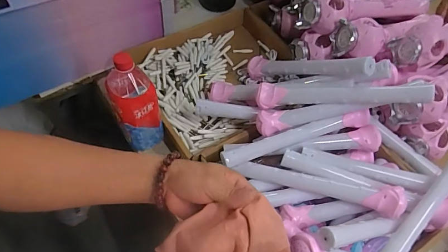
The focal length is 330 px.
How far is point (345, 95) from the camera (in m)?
0.579
